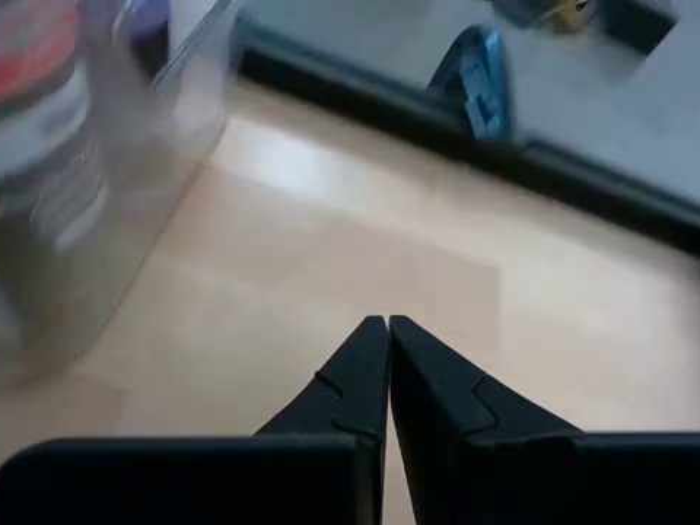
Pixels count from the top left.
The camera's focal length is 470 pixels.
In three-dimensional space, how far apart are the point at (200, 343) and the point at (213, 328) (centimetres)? 0.6 cm
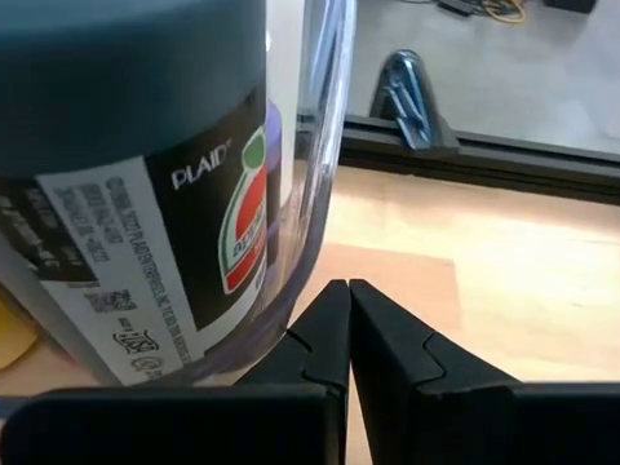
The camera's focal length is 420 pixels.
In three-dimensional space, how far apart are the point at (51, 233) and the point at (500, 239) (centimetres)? 19.0 cm
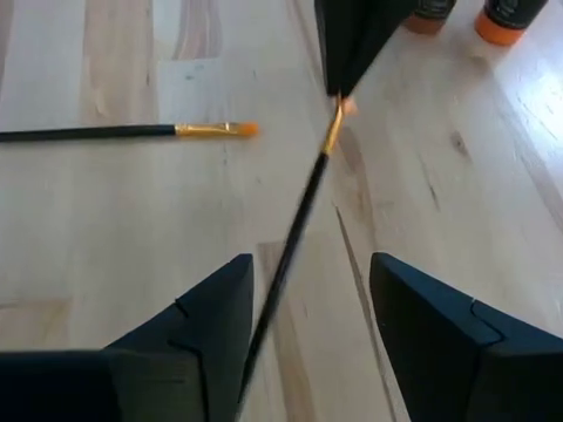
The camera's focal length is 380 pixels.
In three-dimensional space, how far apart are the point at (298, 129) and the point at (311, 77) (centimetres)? 4.1 cm
